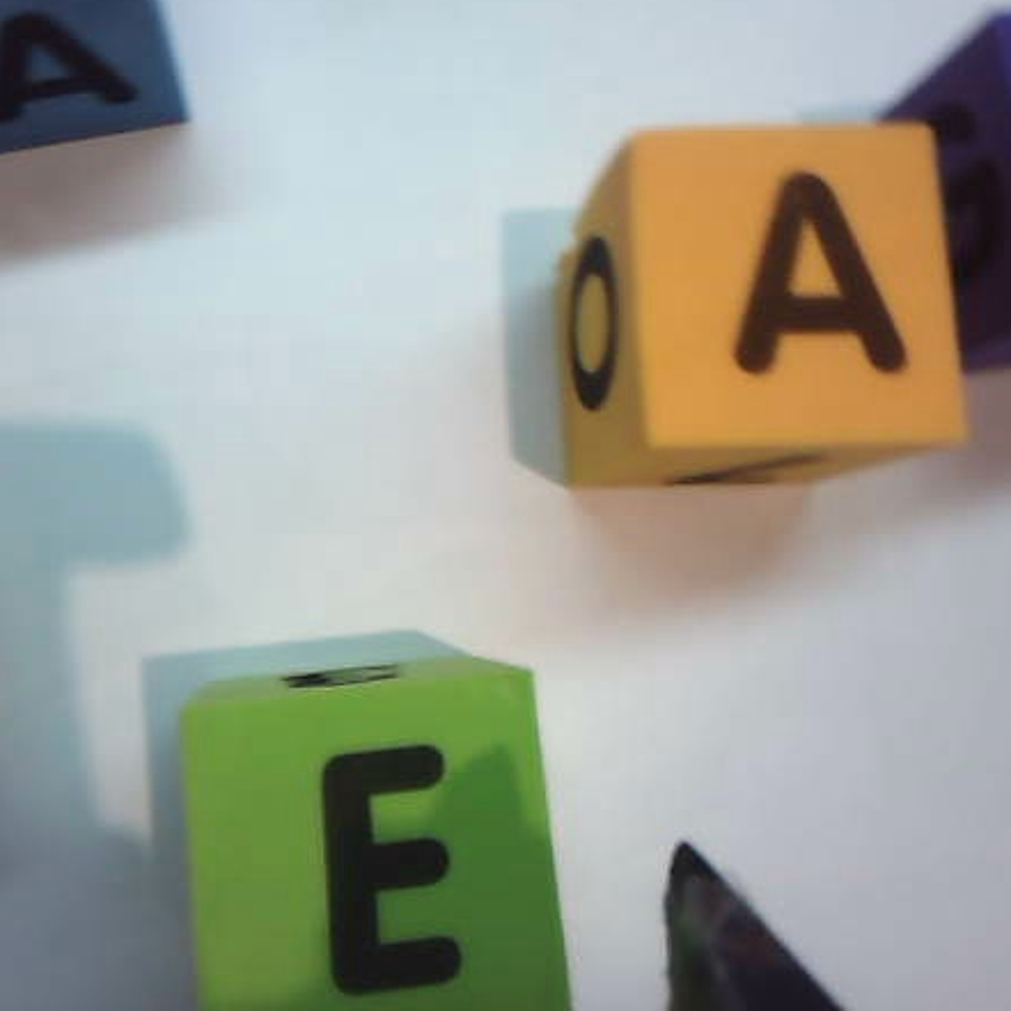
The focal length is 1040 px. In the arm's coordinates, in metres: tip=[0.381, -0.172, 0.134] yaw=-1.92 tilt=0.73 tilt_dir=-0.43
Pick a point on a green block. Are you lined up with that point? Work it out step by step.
Green block: at (365, 803)
Spot straight below the gripper: (321, 821)
Error right in the image ≈ 0.007 m
Error up in the image ≈ 0.002 m
Image right, in the arm's axes = (cos(yaw), sin(yaw)) = (cos(-1.92), sin(-1.92)) = (-0.342, -0.940)
Image up, in the arm's axes = (-sin(yaw), cos(yaw)) = (0.940, -0.342)
Move = error right × image right + error up × image up = 0.007 × (-0.342, -0.940) + 0.002 × (0.940, -0.342) = (-0.001, -0.007) m
New position = tip + move = (0.381, -0.172) + (-0.001, -0.007) = (0.380, -0.179) m
Distance to move = √((-0.001)² + (-0.007)²) = 0.007 m
Lined up (within 0.02 m)? 0.007 < 0.02, so yes
